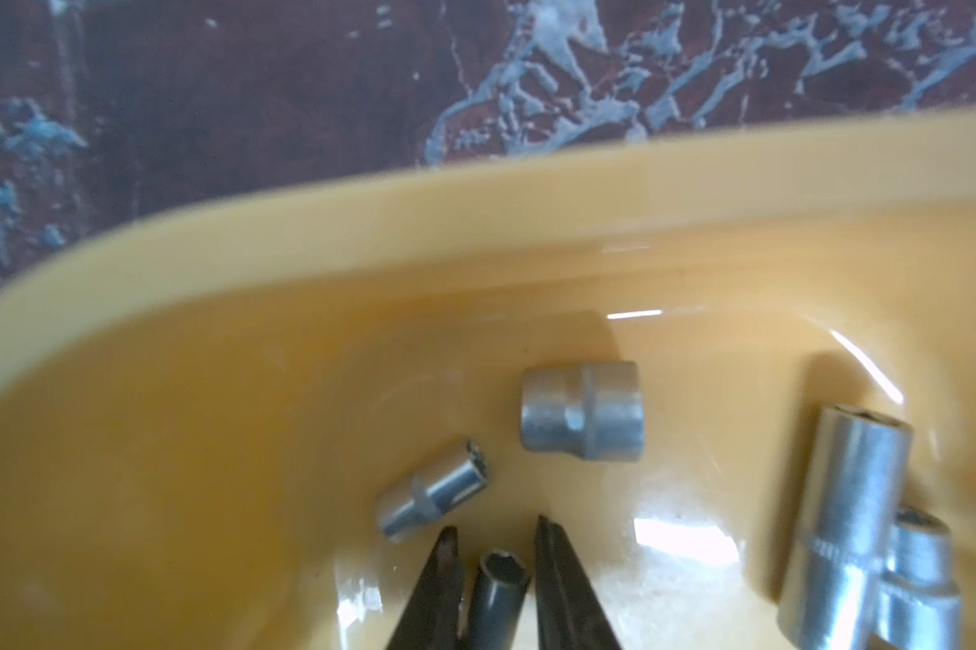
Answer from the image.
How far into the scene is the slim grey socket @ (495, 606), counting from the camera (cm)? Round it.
around 9 centimeters
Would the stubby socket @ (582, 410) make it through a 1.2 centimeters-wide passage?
no
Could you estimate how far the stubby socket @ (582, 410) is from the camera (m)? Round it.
around 0.08 meters
